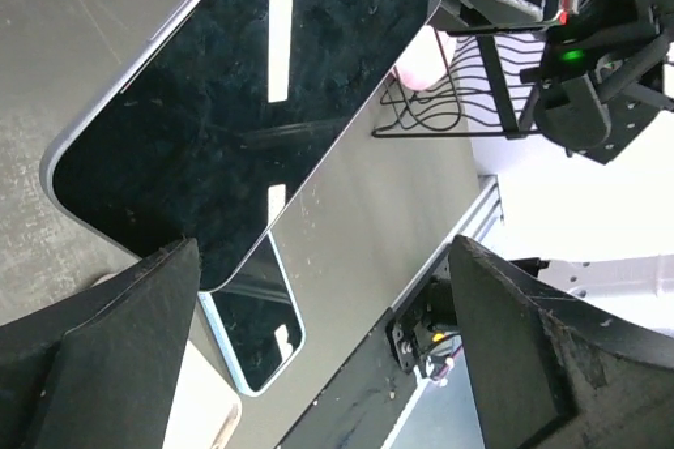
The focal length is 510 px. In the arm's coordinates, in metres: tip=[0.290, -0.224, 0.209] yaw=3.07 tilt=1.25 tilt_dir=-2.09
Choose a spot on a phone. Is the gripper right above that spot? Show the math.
Phone: pixel (213, 128)
Spot straight below the gripper: (32, 255)
Error right in the picture ≈ -0.031 m (as if seen from straight overhead; perspective puts the point's pixel right of the landing spot)
Error up in the picture ≈ 0.032 m
Picture right, in the arm's axes = (cos(yaw), sin(yaw)) = (cos(3.07), sin(3.07)) = (-0.997, 0.072)
Picture up, in the arm's axes = (-sin(yaw), cos(yaw)) = (-0.072, -0.997)
Move = error right × picture right + error up × picture up = -0.031 × (-0.997, 0.072) + 0.032 × (-0.072, -0.997) = (0.029, -0.034) m
Goal = tip + move = (0.290, -0.224) + (0.029, -0.034) = (0.319, -0.258) m
Distance to move = √(0.029² + (-0.034)²) = 0.045 m
Lined up (within 0.02 m)? 0.045 ≥ 0.02, so no
